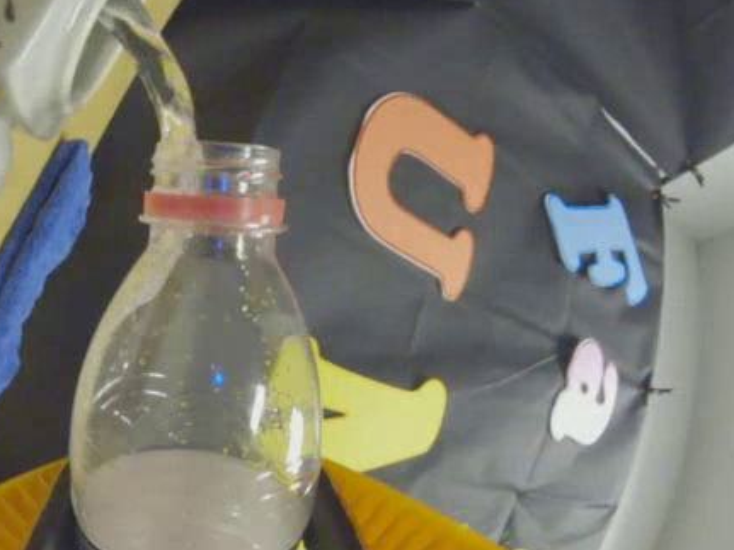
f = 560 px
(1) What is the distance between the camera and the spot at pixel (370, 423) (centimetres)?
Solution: 80.9
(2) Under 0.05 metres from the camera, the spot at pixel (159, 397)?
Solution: No.
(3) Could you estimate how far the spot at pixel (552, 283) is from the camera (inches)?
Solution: 44.6
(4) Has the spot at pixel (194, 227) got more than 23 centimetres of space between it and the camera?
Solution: No.
